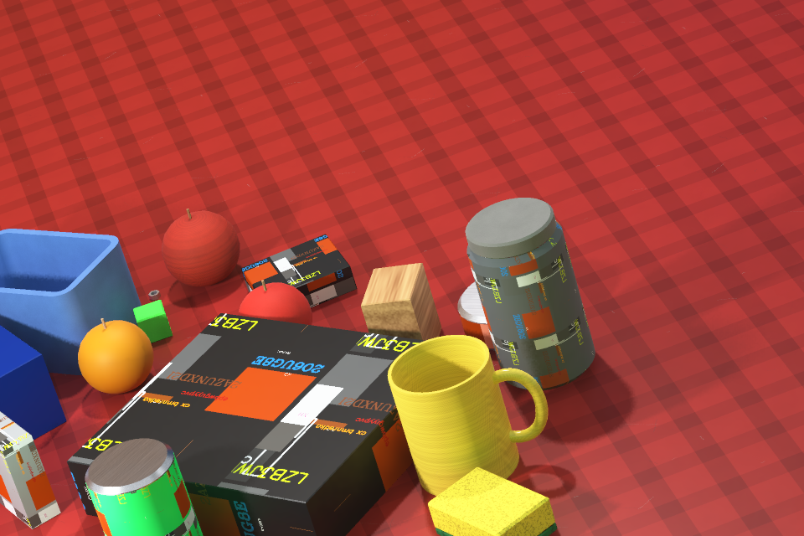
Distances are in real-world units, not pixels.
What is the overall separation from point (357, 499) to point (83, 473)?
248 millimetres

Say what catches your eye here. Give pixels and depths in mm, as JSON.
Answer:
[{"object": "box", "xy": [270, 426], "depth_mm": 2705}, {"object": "mug", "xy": [458, 410], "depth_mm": 2607}]

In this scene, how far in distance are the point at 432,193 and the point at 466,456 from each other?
0.52m

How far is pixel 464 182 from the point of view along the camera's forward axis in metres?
3.10

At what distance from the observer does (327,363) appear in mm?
2769

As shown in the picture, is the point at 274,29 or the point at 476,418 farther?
the point at 274,29

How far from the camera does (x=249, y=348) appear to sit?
9.261 feet

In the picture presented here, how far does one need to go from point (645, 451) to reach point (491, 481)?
0.13 meters

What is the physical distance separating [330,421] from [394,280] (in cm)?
19.4

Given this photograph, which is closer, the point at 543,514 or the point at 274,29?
the point at 543,514

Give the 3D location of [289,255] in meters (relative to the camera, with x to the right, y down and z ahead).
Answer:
(-0.104, -0.011, 3.011)

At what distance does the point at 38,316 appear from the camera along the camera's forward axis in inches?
116.47

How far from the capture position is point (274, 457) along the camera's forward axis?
2.66 metres

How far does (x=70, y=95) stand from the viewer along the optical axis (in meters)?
3.49

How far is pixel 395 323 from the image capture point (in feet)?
9.24

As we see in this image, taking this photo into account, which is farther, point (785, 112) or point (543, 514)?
point (785, 112)

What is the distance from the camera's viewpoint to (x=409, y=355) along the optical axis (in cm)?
266.4

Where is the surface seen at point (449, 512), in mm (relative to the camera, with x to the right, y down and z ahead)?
(37, 193, 2578)
